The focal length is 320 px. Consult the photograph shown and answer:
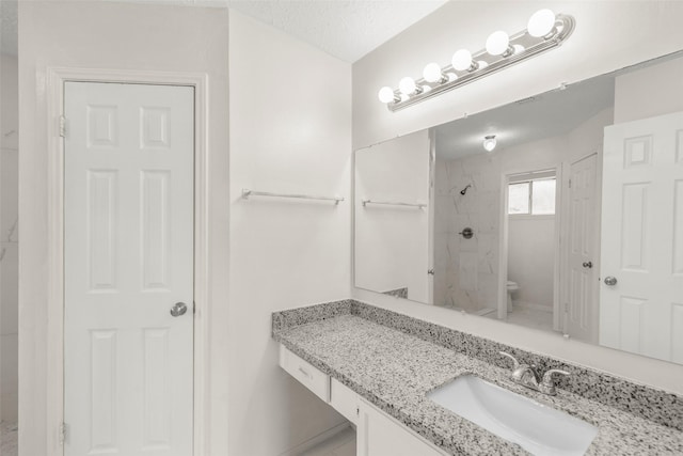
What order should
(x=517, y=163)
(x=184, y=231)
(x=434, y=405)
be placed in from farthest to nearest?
(x=184, y=231) > (x=517, y=163) > (x=434, y=405)

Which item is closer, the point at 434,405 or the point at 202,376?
the point at 434,405

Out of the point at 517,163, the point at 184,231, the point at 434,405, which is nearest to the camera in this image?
the point at 434,405

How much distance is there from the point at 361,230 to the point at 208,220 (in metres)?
0.89

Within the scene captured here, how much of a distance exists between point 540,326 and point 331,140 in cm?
144

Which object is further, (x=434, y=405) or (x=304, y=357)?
(x=304, y=357)

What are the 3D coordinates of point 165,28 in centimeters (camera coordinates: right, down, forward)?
(-86, -97, 156)

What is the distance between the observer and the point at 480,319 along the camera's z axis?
141 cm

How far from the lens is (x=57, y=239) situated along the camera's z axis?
148cm

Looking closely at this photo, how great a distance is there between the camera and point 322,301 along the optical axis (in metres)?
1.95

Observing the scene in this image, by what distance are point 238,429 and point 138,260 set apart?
994 mm

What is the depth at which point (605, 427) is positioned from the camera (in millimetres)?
901

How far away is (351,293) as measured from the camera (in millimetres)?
2088

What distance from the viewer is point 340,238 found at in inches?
79.7

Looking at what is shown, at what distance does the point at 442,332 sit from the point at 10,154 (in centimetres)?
286

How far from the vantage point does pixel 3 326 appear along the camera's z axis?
2092mm

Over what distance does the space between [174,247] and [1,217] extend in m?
1.45

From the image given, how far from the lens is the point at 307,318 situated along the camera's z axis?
186 centimetres

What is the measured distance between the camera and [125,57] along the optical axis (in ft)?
4.99

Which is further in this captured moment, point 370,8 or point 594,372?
point 370,8

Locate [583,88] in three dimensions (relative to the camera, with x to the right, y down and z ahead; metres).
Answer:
(0.85, -0.49, 1.13)

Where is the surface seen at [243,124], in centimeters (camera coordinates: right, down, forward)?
(-50, -53, 164)

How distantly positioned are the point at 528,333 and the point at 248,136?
1560mm
